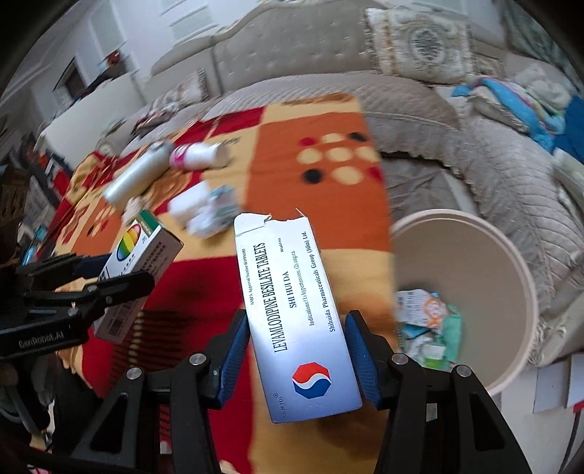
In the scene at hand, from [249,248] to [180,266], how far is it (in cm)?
14.8

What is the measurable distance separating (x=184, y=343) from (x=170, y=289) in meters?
0.066

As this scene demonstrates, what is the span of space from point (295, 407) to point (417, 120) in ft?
3.670

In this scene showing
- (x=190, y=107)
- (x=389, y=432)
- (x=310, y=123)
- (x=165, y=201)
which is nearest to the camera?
(x=389, y=432)

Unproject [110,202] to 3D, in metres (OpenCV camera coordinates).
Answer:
(-0.339, -0.104, 0.302)

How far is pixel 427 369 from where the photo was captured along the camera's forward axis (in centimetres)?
6.8

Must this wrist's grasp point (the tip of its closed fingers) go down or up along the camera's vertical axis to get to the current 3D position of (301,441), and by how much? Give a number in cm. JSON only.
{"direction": "down", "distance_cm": 8.6}

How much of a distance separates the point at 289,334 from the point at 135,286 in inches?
4.10

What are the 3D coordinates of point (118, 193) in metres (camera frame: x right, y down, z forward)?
(-0.325, -0.122, 0.310)

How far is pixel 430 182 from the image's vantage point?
885mm

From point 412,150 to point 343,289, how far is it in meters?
1.068

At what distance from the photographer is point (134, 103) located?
1.389m

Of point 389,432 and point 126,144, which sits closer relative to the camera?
point 389,432

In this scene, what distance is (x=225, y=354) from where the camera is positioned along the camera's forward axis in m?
0.077

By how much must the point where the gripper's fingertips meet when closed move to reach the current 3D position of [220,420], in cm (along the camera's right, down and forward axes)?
(-5.7, 8.6, 0.3)

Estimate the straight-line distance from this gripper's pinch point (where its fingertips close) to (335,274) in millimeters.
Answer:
67

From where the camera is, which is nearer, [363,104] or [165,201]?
[165,201]

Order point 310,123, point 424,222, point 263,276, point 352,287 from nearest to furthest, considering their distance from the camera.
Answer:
point 263,276
point 352,287
point 424,222
point 310,123

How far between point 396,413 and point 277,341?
6.4 cm

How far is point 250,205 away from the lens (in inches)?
10.04

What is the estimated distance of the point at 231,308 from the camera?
7.29 inches

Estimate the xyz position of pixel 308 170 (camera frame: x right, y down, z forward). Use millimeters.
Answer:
(18, -112, 270)

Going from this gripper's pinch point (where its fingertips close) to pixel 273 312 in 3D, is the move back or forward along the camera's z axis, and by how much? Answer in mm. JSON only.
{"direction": "back", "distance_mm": 24}

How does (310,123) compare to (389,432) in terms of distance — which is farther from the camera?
(310,123)

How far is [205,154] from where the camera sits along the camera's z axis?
303mm

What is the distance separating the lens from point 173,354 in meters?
0.170

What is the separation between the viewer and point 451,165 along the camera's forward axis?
85.6cm
